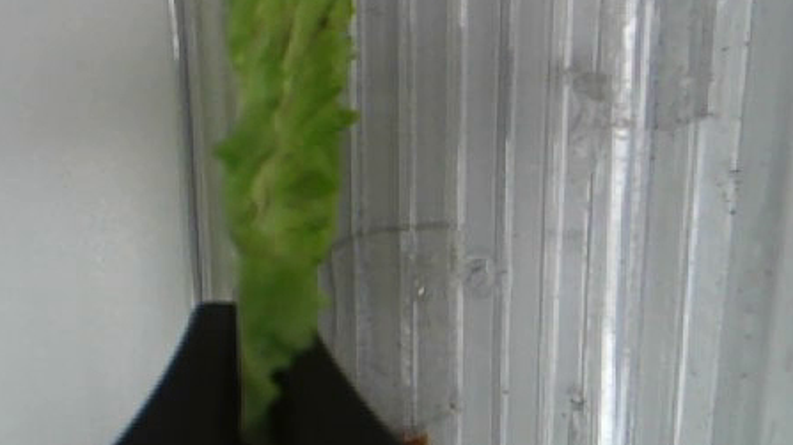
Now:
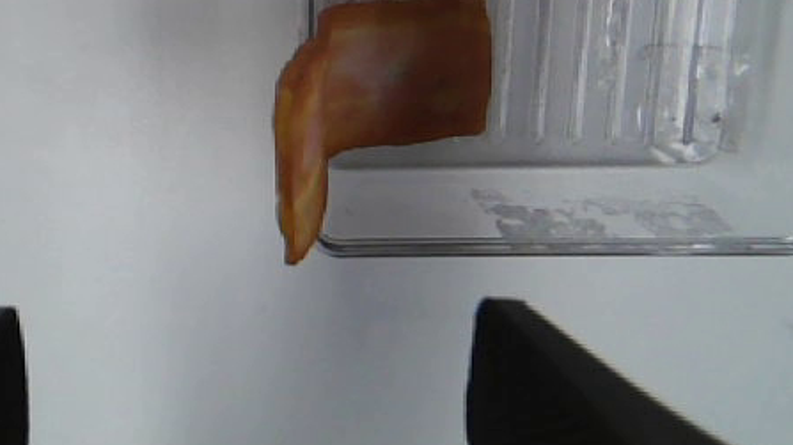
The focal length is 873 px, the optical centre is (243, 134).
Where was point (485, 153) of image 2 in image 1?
out of view
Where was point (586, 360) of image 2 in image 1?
on the gripper
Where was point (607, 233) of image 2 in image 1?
out of view
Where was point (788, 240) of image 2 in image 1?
out of view
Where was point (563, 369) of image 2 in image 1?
on the gripper
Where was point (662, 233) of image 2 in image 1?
out of view
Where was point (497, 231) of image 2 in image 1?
out of view
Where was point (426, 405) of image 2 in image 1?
out of view
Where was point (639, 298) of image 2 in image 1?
out of view
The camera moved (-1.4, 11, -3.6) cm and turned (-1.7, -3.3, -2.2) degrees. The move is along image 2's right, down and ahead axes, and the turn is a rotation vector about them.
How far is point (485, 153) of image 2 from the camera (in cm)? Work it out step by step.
Same point in image 1: out of view, so can't triangulate
Estimated depth ≈ 26.4 cm
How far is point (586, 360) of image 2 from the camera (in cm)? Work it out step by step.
Same point in image 1: it moves with the camera, so can't triangulate
Estimated depth ≈ 9.9 cm
